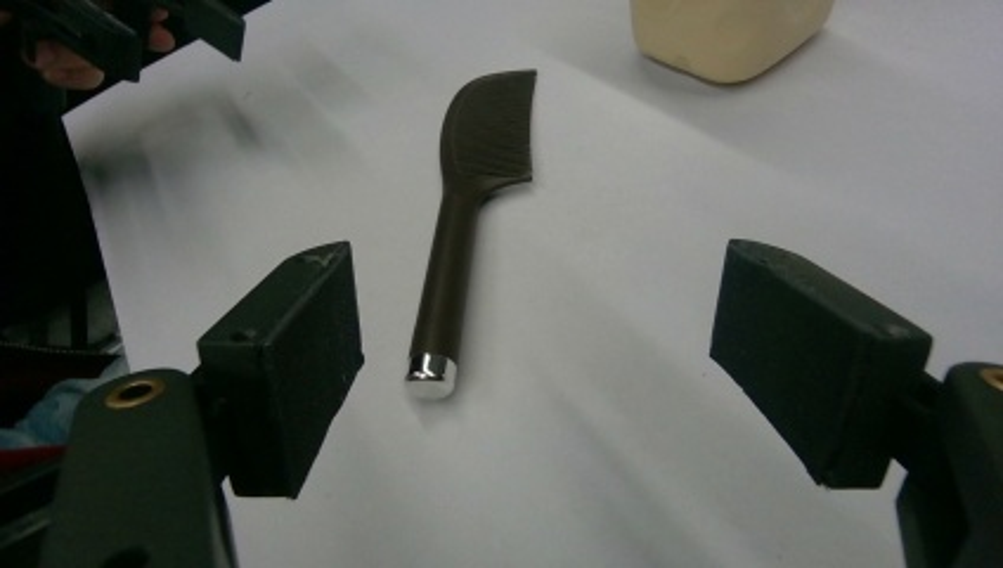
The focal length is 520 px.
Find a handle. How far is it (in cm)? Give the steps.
Position in the image: (448, 278)
Edge pixels: (423, 292), (466, 298)
Span in the image = √((466 − 423)² + (298 − 292)²) = 43 px
True span ≈ 1.7 cm
Distance = focal length × true span ÷ span in the image = 520 × 1.7 ÷ 43 = 20.6 cm
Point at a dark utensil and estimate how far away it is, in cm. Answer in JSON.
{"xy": [486, 126], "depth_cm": 28.9}
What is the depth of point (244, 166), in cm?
33.4
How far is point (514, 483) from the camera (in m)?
0.17
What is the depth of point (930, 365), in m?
0.16
